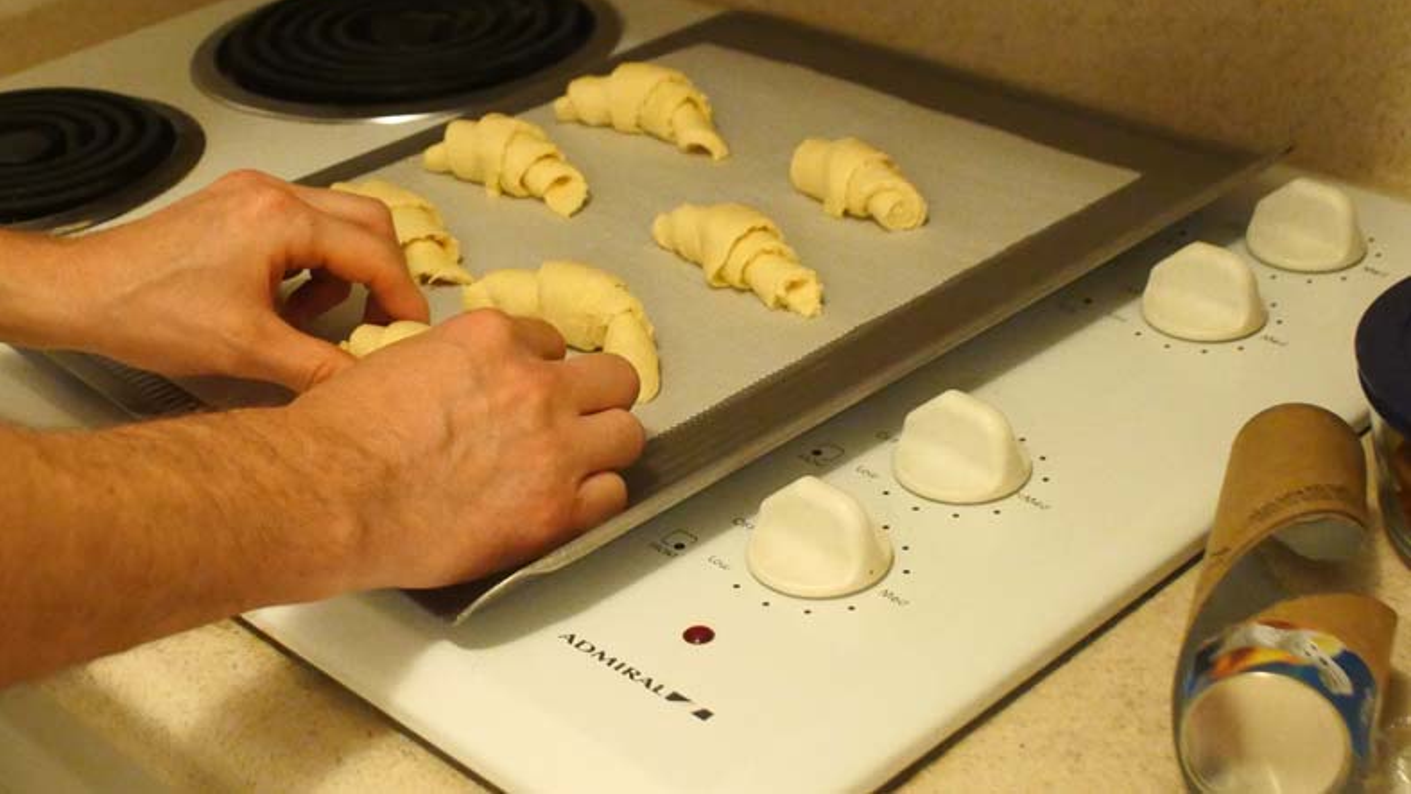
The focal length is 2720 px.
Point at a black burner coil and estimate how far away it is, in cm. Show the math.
Location: (404, 38)
Edges: (214, 60), (590, 17)
Size in the image = sqrt((590 - 214)^2 + (60 - 17)^2) = 378 px
True size ≈ 20.2 cm
Distance from the camera = focal length * true size / size in the image = 2720 * 20.2 / 378 = 145.4 cm
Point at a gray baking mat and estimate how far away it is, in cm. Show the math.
Location: (766, 138)
Edges: (321, 325), (1132, 174)
Size in the image = sqrt((1132 - 321)^2 + (325 - 174)^2) = 825 px
True size ≈ 36.6 cm
Distance from the camera = focal length * true size / size in the image = 2720 * 36.6 / 825 = 120.7 cm
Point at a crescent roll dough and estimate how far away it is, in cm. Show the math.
Location: (578, 310)
Edges: (488, 273), (658, 353)
Size in the image = sqrt((658 - 488)^2 + (353 - 273)^2) = 188 px
True size ≈ 7.7 cm
Distance from the camera = focal length * true size / size in the image = 2720 * 7.7 / 188 = 111.4 cm
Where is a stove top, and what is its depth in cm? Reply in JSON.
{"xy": [682, 569], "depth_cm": 100.5}
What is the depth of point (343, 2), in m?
1.517
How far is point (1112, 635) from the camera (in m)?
0.975
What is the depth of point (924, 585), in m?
0.981
